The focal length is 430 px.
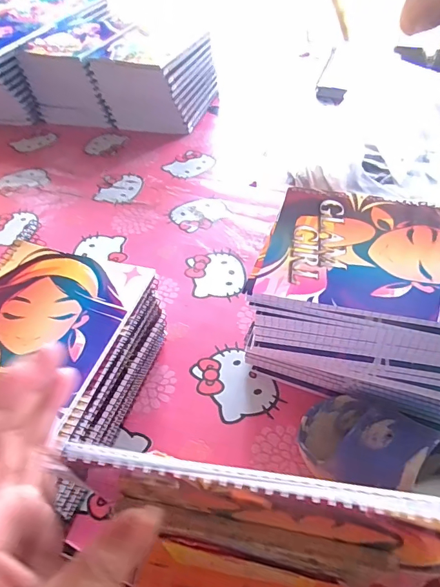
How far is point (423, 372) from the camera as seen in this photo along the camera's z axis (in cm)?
33.0

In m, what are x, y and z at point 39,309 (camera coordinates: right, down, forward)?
(-0.155, 0.014, 0.371)

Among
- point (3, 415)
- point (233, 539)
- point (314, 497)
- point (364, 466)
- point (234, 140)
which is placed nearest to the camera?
point (314, 497)

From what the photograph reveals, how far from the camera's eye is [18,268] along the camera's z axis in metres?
0.408

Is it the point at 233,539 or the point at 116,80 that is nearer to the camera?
the point at 233,539

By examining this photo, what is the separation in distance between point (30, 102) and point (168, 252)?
52.0cm

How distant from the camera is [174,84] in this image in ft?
2.416

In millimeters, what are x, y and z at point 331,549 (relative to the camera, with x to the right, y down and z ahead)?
(60, 136, 219)

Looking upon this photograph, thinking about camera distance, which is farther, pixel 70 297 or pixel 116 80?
pixel 116 80

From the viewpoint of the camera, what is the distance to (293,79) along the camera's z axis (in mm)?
945

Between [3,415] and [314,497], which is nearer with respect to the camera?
[314,497]

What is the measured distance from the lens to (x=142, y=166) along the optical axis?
2.408 ft

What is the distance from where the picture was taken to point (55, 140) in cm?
83.4

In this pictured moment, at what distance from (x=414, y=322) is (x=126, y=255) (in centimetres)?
39.1

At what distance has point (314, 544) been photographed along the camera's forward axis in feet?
0.726

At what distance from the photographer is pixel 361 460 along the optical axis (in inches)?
12.26

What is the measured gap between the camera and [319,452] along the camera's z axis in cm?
35.0

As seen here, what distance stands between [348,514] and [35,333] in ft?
0.907

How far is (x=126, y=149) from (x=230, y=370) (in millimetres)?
517

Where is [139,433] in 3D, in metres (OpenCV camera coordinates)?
(-0.074, 0.130, 0.392)

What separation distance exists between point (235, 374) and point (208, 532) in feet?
0.677

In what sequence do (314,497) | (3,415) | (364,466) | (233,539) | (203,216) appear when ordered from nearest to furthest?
(314,497)
(3,415)
(233,539)
(364,466)
(203,216)

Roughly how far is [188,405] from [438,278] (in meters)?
0.248
